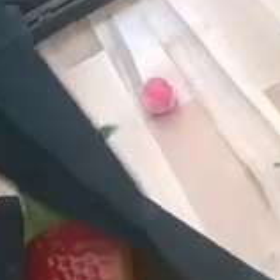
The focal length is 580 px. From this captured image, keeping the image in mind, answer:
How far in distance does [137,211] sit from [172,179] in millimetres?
376

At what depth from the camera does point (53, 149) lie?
0.317 feet

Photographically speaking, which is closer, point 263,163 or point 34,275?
point 34,275

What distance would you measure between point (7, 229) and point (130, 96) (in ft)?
1.481

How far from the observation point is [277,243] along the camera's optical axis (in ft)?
1.394

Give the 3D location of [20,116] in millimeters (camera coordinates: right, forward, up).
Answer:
(-20, 95, 4)

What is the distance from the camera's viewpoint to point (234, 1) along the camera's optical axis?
1.849ft

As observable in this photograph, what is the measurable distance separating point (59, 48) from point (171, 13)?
0.118 meters

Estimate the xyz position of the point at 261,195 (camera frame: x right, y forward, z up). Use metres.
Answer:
(0.086, 0.448, -0.041)

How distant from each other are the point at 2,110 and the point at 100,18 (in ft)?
1.734

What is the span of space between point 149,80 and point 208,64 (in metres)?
0.056

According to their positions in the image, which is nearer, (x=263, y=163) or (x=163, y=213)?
(x=163, y=213)

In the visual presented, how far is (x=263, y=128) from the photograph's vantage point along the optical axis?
0.479 metres

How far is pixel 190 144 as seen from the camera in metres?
0.490

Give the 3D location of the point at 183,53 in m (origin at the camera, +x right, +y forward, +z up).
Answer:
(0.037, 0.548, 0.079)

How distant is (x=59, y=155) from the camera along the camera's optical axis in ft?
0.318

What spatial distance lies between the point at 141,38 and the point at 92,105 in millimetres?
85

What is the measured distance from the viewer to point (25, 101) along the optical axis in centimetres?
9.8

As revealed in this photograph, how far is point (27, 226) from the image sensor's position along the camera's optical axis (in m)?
0.101

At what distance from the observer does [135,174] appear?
1.605ft
